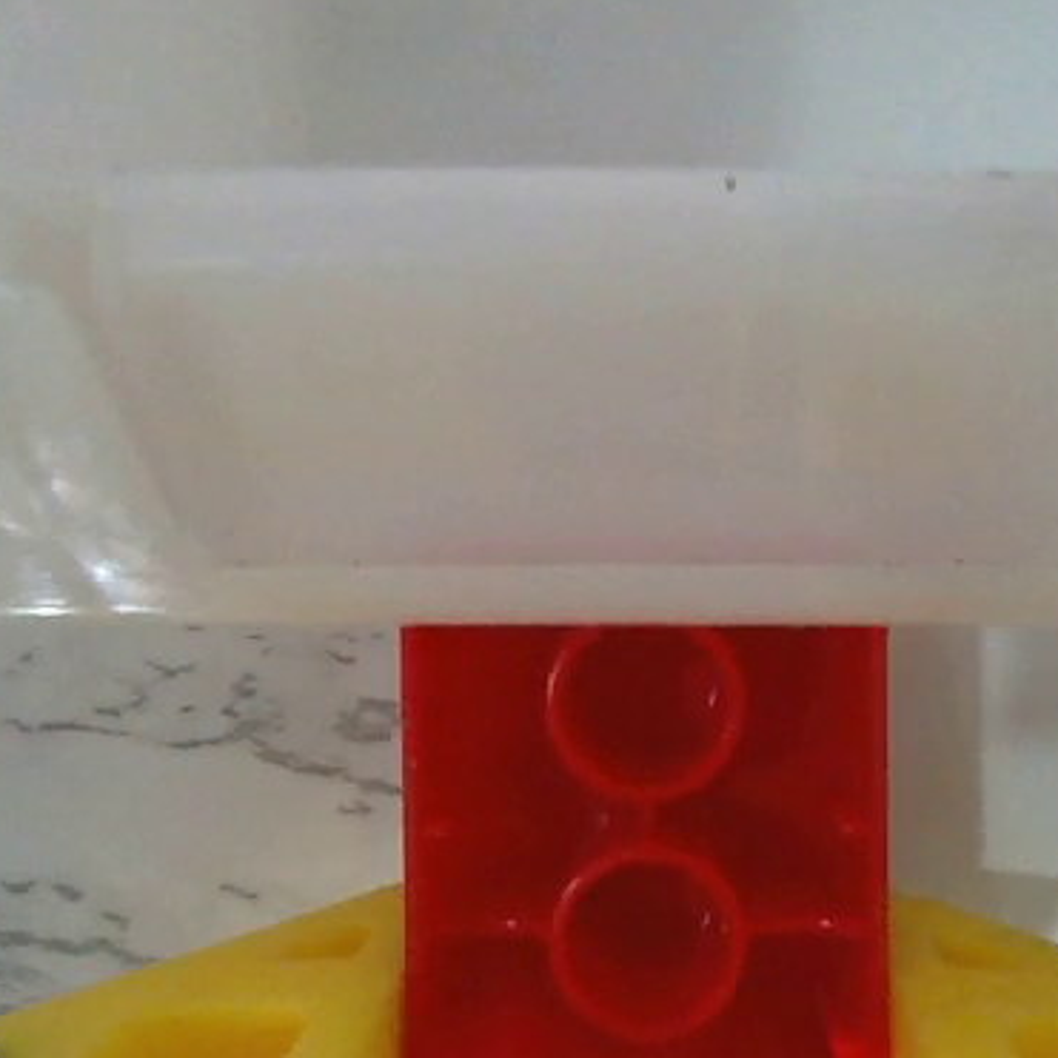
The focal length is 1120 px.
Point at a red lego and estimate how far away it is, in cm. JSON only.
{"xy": [645, 891], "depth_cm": 7.3}
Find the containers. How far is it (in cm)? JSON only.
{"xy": [788, 406], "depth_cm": 5.3}
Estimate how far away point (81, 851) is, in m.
0.10
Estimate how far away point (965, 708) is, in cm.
9.4
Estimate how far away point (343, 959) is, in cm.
7.8
